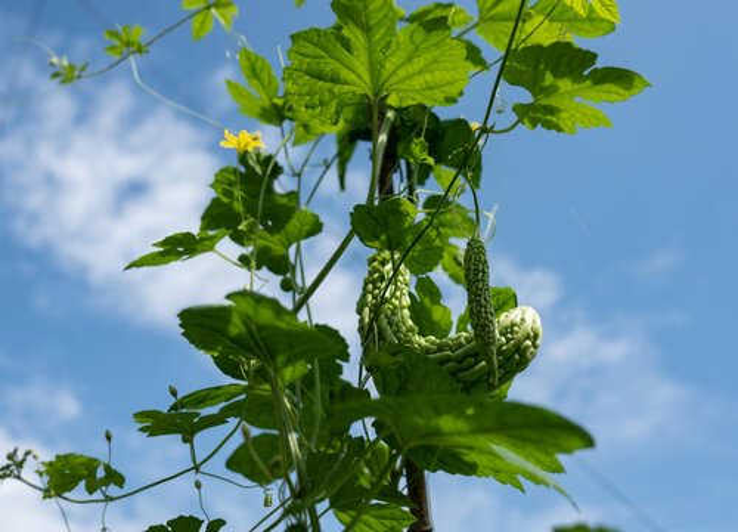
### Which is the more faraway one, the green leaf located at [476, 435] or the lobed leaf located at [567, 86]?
lobed leaf

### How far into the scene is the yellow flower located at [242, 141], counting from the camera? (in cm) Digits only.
100.0

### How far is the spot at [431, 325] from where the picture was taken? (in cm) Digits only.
90.4

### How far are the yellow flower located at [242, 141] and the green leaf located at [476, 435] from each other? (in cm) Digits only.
42.3

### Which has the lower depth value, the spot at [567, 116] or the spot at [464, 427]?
spot at [464, 427]

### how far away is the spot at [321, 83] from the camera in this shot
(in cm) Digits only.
87.4

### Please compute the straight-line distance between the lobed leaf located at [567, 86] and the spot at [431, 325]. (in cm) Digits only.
18.4

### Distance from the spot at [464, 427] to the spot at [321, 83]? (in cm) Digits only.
31.4

